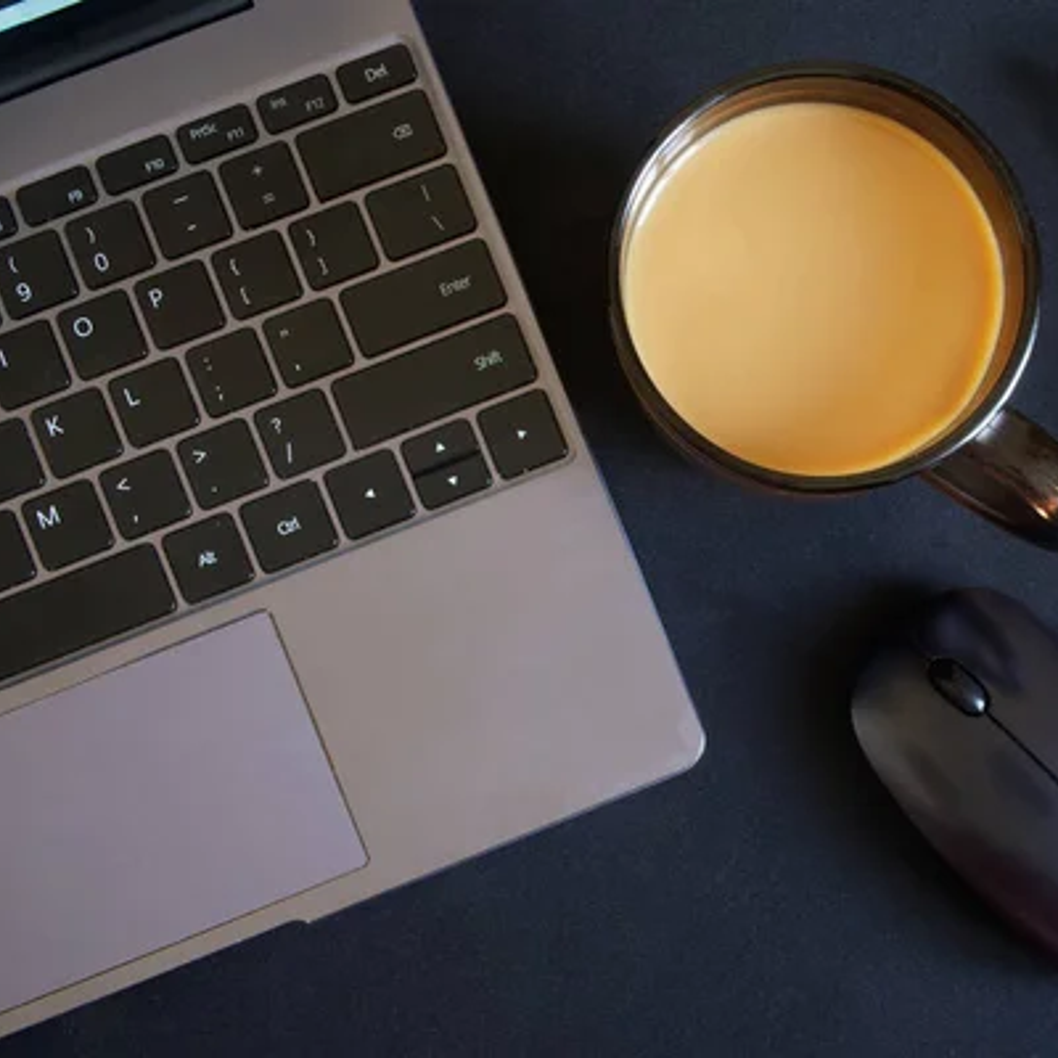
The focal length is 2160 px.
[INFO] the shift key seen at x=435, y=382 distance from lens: 47 cm
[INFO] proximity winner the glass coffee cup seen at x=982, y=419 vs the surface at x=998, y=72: The glass coffee cup seen at x=982, y=419
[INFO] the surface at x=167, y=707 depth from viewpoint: 48 cm
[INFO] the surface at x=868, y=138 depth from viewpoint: 47 cm
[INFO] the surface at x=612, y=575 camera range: 48 cm
